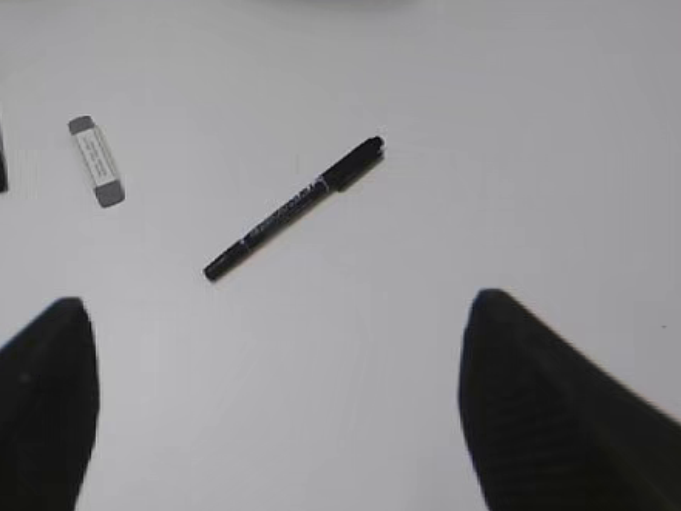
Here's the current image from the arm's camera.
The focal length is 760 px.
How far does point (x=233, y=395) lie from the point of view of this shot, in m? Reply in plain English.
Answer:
From the viewpoint of this photo, point (x=233, y=395) is 0.387 meters away.
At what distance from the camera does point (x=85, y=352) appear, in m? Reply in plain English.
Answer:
Point (x=85, y=352) lies at roughly 0.112 meters from the camera.
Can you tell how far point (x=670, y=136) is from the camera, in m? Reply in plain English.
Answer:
The camera is separated from point (x=670, y=136) by 0.482 meters.
